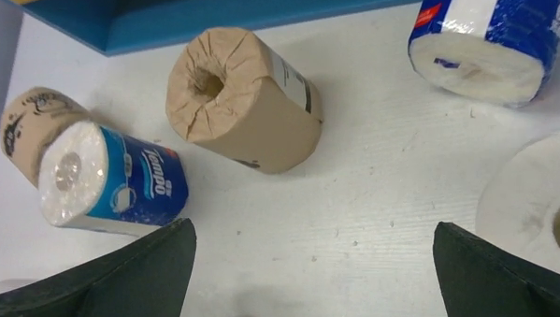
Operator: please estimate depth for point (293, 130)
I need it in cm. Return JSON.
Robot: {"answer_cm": 37.4}
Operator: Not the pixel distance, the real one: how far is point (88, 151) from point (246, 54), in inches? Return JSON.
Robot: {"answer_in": 7.6}
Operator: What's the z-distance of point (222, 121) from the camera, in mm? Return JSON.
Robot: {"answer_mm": 332}
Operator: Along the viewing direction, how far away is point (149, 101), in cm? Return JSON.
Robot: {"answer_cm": 56.9}
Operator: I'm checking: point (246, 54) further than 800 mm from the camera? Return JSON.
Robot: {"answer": false}
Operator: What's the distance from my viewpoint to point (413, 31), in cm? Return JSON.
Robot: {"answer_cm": 28.6}
